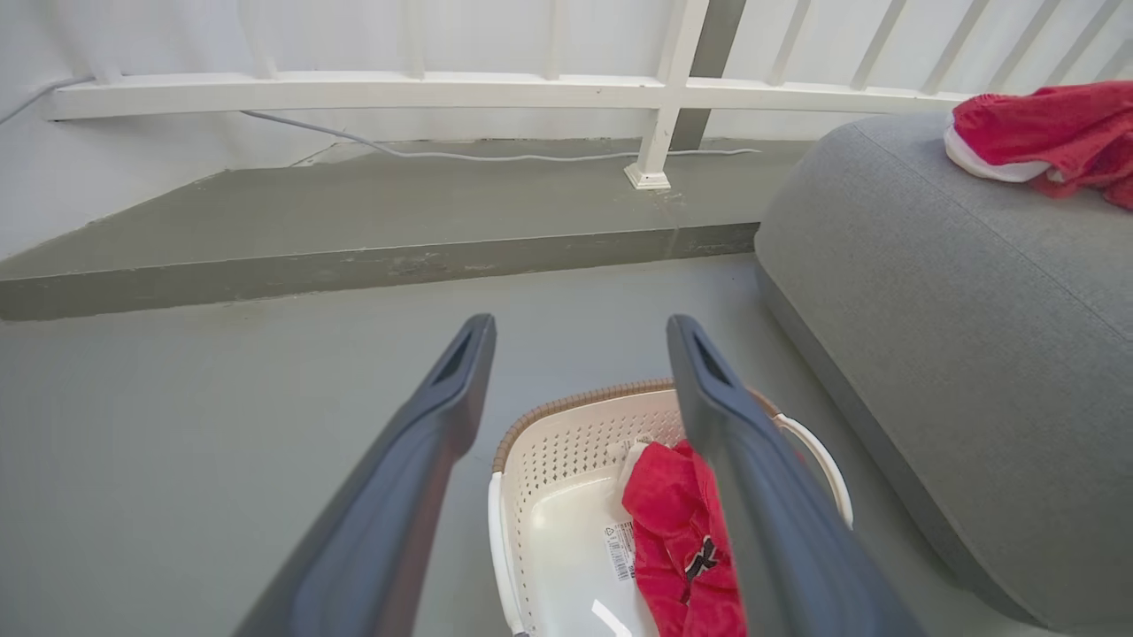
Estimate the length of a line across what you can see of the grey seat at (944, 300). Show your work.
Physical span ≈ 48.9 cm
Edges: (944, 114), (944, 561)
Apparent span = 561 - 114 = 447 px
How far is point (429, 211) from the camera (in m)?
0.693
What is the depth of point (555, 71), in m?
0.634
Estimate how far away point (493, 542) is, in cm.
30.0
